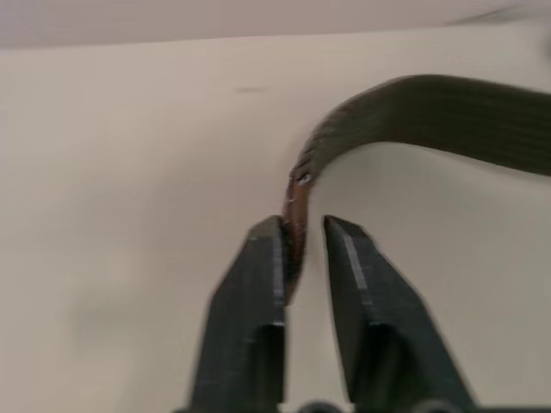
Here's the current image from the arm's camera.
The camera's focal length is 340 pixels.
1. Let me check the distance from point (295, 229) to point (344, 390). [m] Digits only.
0.039
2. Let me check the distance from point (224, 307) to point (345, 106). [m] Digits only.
0.081
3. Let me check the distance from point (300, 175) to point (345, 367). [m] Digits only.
0.050
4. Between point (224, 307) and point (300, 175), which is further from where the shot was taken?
point (300, 175)
